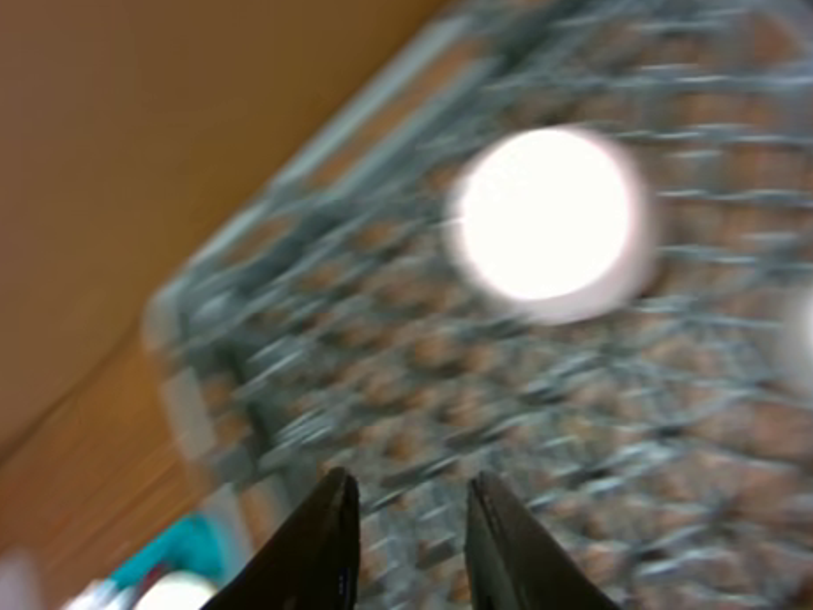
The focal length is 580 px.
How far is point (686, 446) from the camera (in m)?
0.34
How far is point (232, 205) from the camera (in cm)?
55.9
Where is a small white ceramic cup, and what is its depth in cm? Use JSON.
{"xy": [550, 228], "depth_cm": 31.2}
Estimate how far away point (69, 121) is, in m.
0.41
